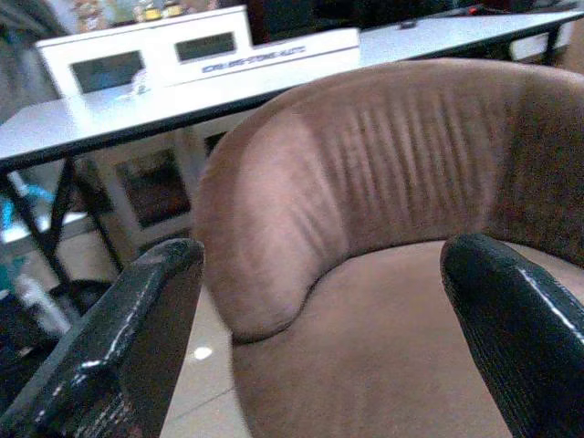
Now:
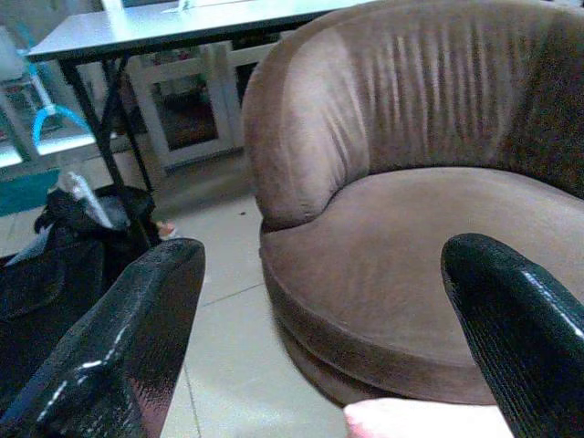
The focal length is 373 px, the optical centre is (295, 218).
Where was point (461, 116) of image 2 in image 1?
[441, 188]
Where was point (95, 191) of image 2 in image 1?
[49, 292]
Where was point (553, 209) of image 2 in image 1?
hidden
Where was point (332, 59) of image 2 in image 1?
[292, 143]
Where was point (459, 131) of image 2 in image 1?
[442, 204]
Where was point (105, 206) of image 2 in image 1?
[63, 307]
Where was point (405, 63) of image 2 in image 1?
[374, 138]
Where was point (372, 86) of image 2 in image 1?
[340, 165]
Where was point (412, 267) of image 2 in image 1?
[408, 397]
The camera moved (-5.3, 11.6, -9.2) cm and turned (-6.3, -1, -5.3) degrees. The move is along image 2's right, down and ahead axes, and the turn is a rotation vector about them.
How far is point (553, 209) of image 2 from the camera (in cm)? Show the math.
In image 1: hidden, so can't triangulate
Depth ~ 71.3 cm
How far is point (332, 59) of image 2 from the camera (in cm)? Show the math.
In image 1: (292, 143)
Lens distortion: small
Without the rotation = (292, 143) rotated by (6.3, 1, 5.3) degrees = (308, 100)
Disparity in y = 100 - 59 = 41 px
Pixels from centre = 100 - 218 = -118 px
Depth = (focal length * move down - pixels from centre * move ahead) / disparity = (373 * 11.6 - (-118) * (-9.2)) / 41 = (4326.8 - 1085.6) / 41 = 3241.2 / 41 = 79.1 cm
